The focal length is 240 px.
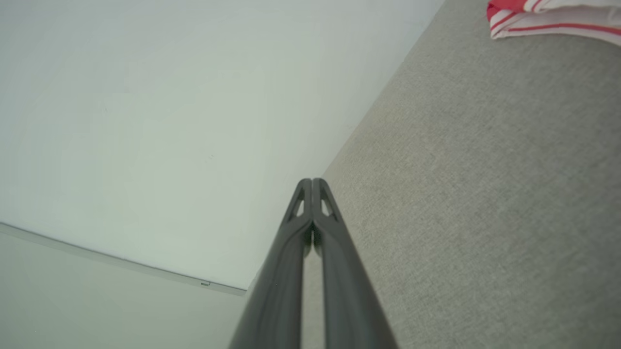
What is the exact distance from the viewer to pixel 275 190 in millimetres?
776

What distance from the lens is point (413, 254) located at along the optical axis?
19.9cm

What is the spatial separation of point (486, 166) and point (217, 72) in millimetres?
594

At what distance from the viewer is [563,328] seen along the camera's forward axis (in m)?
0.11

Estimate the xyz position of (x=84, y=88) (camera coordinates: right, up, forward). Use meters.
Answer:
(-0.586, 0.218, 0.600)

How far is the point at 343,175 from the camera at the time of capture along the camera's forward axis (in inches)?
15.03

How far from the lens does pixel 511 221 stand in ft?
0.48

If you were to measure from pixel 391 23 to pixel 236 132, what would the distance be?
0.47 m

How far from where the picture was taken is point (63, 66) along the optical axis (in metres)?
0.57

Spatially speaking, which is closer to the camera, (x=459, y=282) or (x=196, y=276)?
(x=459, y=282)

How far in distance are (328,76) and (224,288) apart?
3.386 ft

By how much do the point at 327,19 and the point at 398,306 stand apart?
0.56 metres

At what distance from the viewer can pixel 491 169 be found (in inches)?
6.61

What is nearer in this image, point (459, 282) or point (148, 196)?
point (459, 282)

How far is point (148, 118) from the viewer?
25.38 inches

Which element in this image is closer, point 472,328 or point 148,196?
point 472,328

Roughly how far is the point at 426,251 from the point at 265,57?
1.782 feet

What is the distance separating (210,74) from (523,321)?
669 millimetres

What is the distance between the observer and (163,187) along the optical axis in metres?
0.77

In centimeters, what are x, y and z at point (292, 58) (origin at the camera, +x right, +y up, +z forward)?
(-3.8, 27.1, 56.7)

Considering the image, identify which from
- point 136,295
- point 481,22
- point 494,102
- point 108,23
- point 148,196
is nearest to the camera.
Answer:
point 494,102

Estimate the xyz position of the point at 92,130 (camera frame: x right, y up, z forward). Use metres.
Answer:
(-0.618, 0.118, 0.664)

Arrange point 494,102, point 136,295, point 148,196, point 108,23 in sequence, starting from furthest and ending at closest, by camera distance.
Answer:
1. point 136,295
2. point 148,196
3. point 108,23
4. point 494,102
